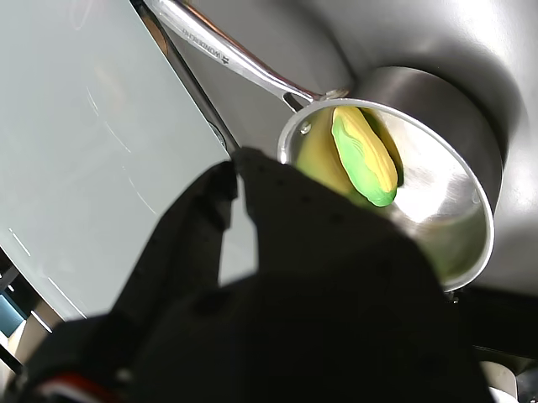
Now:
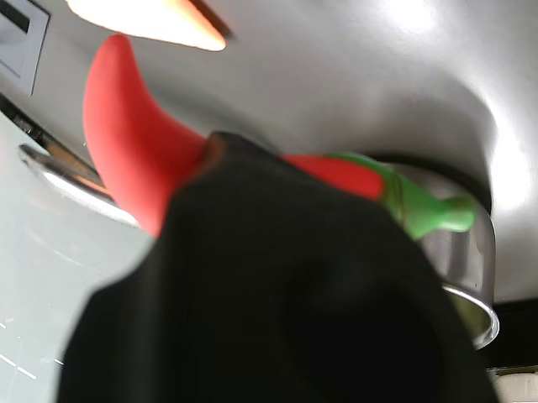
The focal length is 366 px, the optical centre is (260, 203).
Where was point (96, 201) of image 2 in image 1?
[188, 22]
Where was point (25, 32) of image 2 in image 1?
out of view
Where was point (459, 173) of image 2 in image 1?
[479, 103]
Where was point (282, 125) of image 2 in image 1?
[348, 26]
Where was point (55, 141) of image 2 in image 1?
[150, 16]
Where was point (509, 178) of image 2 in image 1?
[522, 122]
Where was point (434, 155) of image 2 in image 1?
[460, 79]
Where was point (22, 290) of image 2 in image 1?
[65, 124]
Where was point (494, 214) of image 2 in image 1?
[506, 162]
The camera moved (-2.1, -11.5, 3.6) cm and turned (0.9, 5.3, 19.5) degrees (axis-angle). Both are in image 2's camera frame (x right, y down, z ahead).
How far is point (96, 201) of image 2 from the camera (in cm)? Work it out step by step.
Match in image 1: (188, 22)
Lens distortion: too large to triangulate
Depth ≈ 22.9 cm
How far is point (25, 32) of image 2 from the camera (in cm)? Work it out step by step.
Match in image 1: out of view, so can't triangulate
Depth ≈ 25.2 cm
